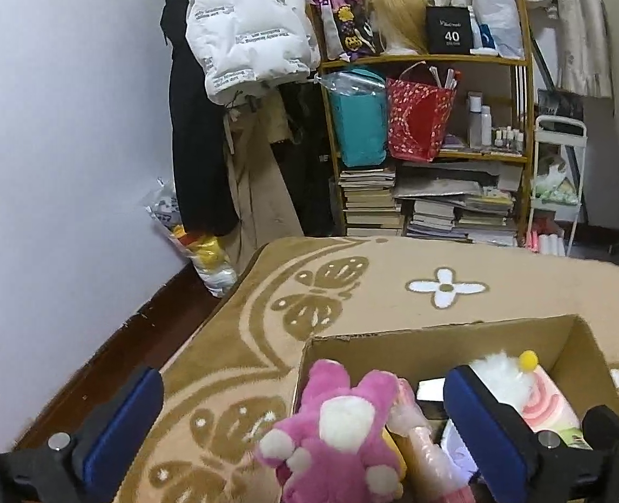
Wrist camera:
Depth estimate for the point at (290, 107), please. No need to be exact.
114 cm.

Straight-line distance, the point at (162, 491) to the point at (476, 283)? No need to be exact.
48 cm.

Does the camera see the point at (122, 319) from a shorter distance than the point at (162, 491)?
No.

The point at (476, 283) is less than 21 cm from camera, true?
No.

